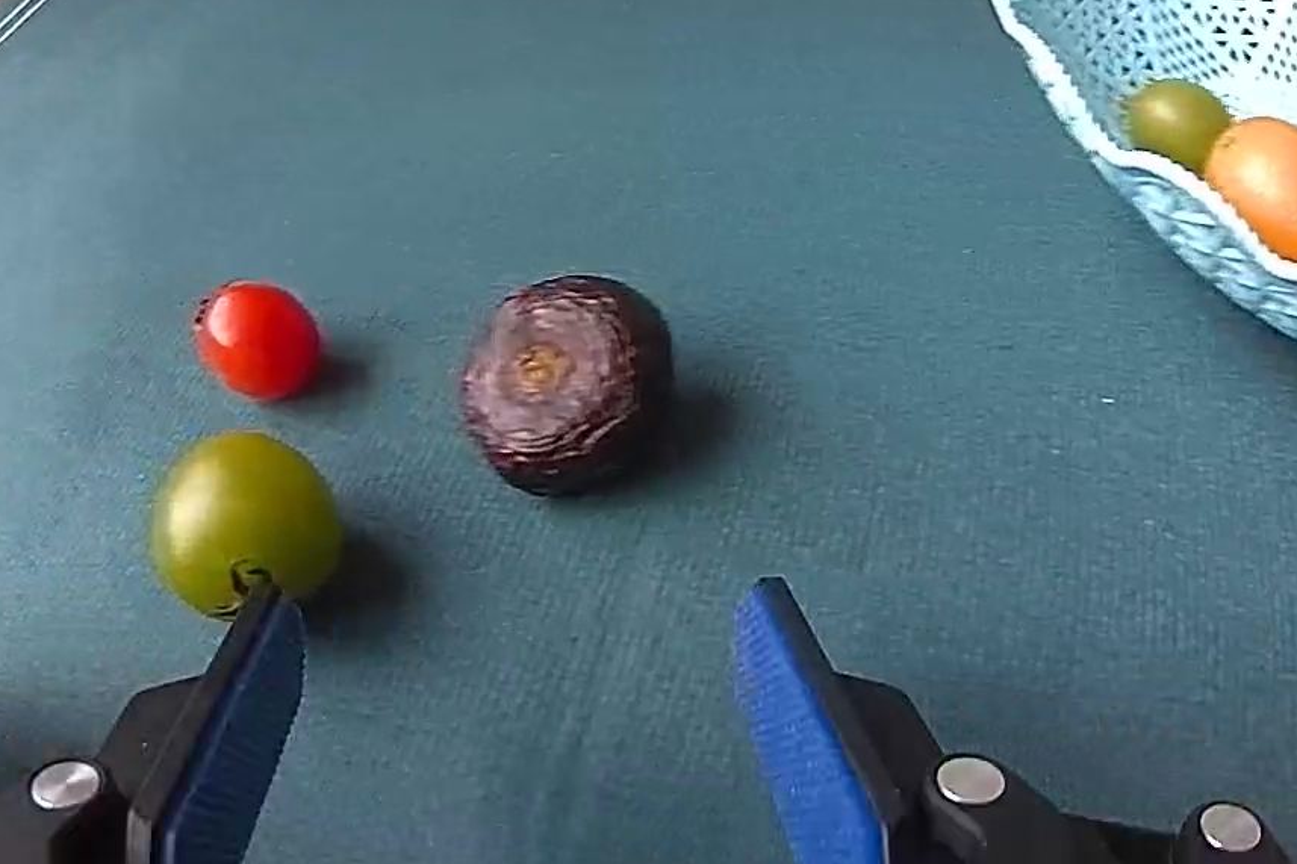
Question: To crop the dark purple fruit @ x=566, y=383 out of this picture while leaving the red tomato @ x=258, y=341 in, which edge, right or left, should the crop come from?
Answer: right

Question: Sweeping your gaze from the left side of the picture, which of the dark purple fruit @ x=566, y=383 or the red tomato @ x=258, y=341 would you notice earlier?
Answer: the red tomato

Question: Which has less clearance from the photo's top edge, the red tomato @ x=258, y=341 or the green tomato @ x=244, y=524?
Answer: the red tomato

